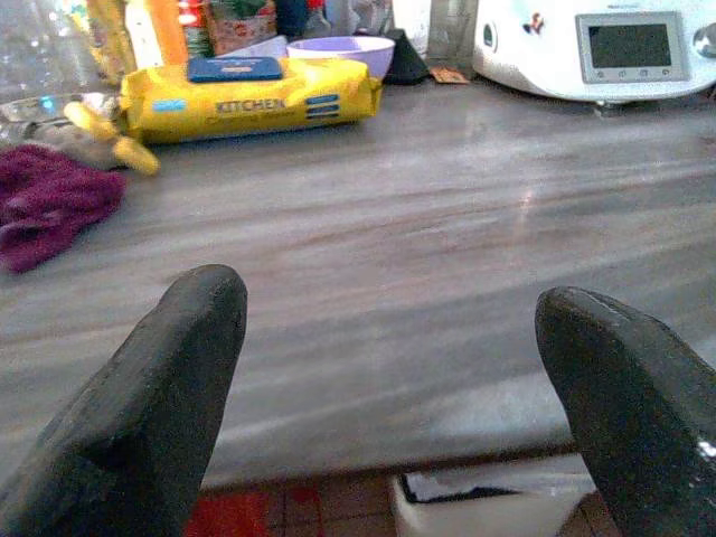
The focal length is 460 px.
Taking depth into account, the spot at [689, 62] and the spot at [13, 384] are 65.9 cm apart.
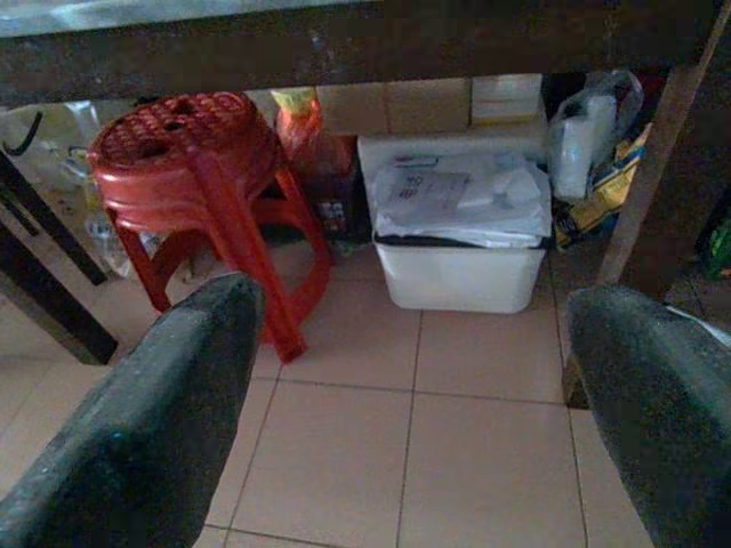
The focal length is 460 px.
Taking depth into account, the spot at [481, 59] and the spot at [219, 454] are 41.1 cm apart.
